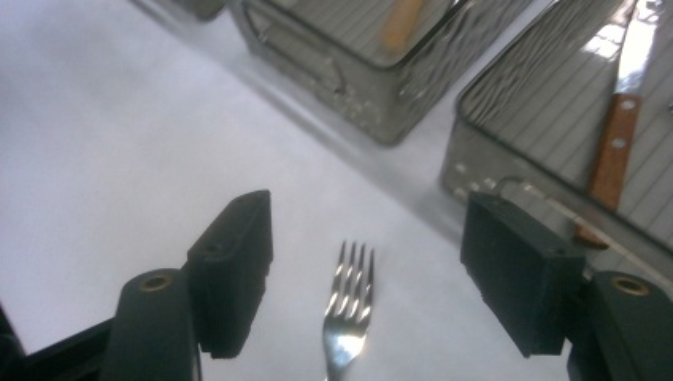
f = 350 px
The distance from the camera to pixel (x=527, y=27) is one hundred fifty millimetres.
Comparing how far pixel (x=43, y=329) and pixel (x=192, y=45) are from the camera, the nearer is pixel (x=43, y=329).
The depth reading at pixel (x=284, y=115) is two hundred forty-seven millimetres.
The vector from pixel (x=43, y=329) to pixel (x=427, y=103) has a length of two hundred seventy-eight millimetres.
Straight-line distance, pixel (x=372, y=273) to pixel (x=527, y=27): one hundred forty-three millimetres.
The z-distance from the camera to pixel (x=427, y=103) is two hundred seventeen millimetres.
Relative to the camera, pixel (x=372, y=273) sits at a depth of one hundred ninety-seven millimetres.
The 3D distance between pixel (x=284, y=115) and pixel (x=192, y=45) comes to one hundred fourteen millimetres.
